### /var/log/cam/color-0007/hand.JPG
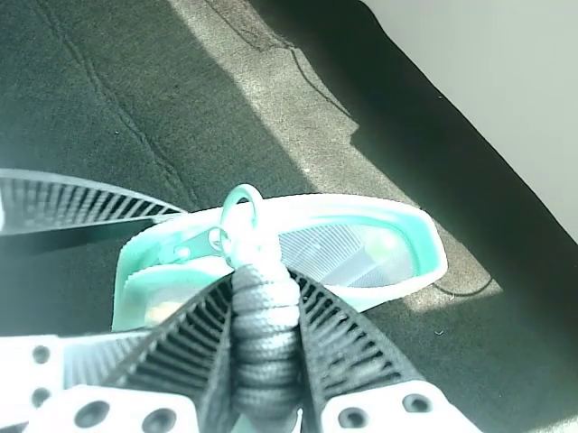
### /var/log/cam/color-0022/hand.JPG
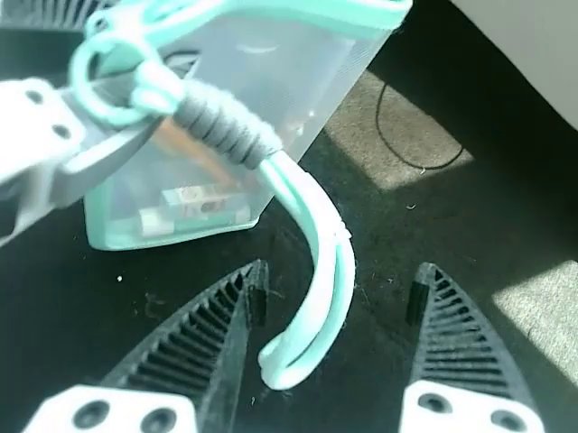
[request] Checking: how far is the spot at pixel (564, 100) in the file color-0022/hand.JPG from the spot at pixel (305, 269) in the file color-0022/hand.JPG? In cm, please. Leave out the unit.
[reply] 30.7
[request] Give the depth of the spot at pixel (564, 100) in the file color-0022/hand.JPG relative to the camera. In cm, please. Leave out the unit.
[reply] 40.5
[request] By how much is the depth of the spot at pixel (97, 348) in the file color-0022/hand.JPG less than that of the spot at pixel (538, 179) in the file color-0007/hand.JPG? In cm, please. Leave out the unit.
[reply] 10.5
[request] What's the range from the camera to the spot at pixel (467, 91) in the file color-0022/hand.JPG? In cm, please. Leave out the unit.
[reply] 43.7
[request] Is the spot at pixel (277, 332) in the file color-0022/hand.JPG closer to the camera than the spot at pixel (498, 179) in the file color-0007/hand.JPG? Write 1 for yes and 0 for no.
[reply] 1
